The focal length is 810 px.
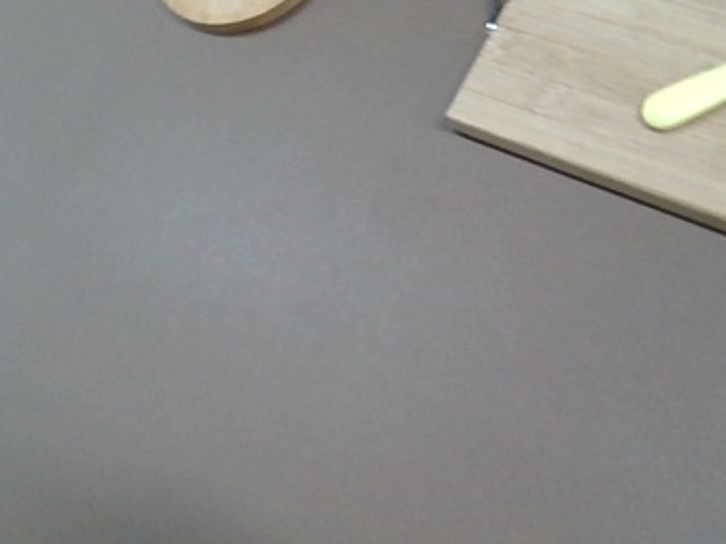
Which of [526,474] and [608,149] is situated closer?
[526,474]

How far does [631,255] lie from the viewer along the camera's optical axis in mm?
441

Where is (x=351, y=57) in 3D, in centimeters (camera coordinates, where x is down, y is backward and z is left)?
(-13.9, -53.9, 0.7)

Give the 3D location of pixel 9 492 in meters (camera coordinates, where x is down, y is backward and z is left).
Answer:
(0.142, -0.509, 0.227)

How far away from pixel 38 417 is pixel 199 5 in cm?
30.3

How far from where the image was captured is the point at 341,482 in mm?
447

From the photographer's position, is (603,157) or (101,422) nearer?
(603,157)

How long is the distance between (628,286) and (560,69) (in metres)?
0.133

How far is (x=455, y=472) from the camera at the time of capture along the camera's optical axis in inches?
16.93

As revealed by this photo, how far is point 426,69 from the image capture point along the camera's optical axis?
20.41 inches

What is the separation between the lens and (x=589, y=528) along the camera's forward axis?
1.315 feet

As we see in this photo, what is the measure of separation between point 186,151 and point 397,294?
186 mm

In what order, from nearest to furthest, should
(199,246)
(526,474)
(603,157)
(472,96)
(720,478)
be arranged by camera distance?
(720,478)
(526,474)
(603,157)
(472,96)
(199,246)

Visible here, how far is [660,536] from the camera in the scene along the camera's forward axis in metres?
0.390

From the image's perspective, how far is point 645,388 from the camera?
415 mm

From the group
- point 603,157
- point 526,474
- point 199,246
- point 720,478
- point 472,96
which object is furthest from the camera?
point 199,246

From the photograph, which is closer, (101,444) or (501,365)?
(501,365)

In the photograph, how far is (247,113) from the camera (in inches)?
21.62

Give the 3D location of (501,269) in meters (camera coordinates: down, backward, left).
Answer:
(-0.001, -0.460, -0.079)

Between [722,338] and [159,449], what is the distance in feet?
1.074

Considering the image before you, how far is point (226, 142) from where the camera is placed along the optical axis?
0.547 meters

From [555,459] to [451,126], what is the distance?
0.208 metres

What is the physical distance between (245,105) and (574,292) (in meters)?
0.255
